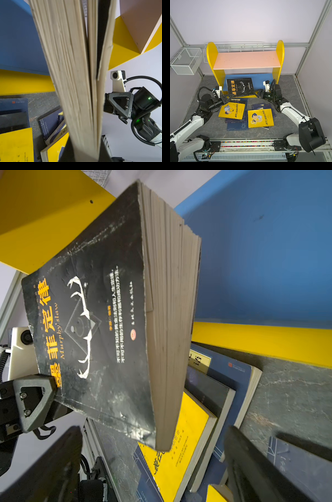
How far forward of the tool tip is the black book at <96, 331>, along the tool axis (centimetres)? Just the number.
6.8
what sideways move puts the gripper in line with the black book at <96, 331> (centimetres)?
left: 4.3
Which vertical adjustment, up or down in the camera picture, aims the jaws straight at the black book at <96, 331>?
up
